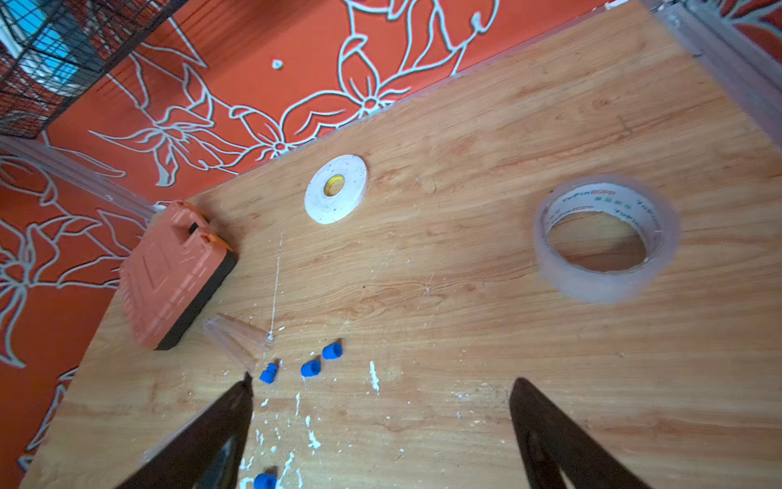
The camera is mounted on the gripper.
remaining stroke from the jaw tips to the blue stopper at (310,369) ... 15.8 cm.
the blue stopper at (310,369) lateral side vs the fingertips ... Left.
